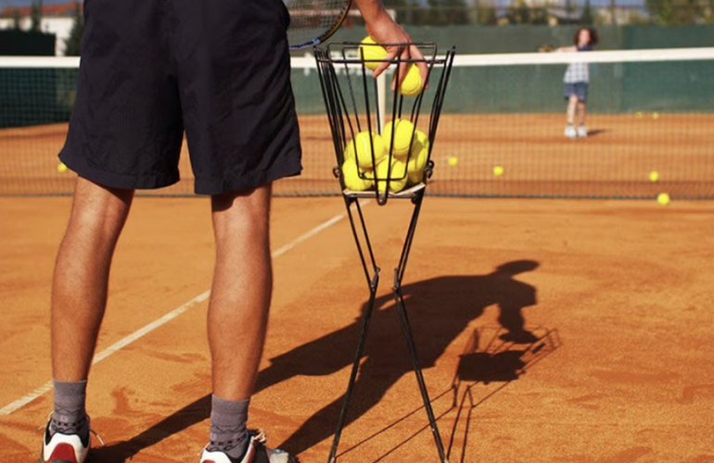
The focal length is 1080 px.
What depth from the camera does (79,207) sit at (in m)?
3.01

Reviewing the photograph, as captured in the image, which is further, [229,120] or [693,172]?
[693,172]

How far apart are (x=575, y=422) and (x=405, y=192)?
1.13 m

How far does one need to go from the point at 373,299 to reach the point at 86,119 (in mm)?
929

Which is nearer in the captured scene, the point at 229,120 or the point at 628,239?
the point at 229,120

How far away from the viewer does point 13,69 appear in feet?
72.8

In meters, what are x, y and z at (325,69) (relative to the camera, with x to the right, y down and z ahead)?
(-0.09, -0.46, 3.06)

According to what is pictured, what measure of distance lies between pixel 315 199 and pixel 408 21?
1618 centimetres

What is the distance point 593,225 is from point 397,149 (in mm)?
5172

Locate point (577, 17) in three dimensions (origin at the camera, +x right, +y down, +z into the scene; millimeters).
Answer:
(5304, -5170, 25891)

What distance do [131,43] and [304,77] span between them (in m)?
20.3

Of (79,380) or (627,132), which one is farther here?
(627,132)

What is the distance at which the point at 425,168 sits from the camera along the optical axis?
3.02 metres

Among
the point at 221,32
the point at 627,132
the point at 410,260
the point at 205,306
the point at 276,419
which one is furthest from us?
the point at 627,132

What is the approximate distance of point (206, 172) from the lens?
9.27ft

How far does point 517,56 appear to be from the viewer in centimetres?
947

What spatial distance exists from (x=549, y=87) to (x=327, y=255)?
17.7 metres

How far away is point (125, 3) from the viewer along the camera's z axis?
2840 mm

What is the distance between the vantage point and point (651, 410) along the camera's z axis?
12.1 ft

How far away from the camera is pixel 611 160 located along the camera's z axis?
560 inches

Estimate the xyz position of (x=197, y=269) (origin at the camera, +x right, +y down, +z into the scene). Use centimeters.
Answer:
(-94, 23, 631)

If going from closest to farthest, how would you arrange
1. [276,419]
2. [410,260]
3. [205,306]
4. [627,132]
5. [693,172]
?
[276,419]
[205,306]
[410,260]
[693,172]
[627,132]

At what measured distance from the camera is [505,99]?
23.7 metres
